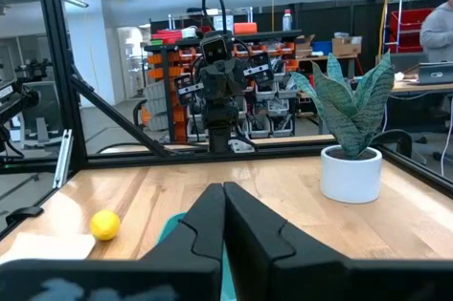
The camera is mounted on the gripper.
(1) Knock the lemon into the plant: which way does the plant go on camera, right or left?
Solution: right
(2) If a horizontal line sweeps down the photo from its top edge, which would it touch first, the plant or the lemon?
Solution: the plant
(3) If the plant and the lemon traded places in a tray, with the lemon moving to where the plant is, which way in the image would the lemon move, right or left?
Solution: right
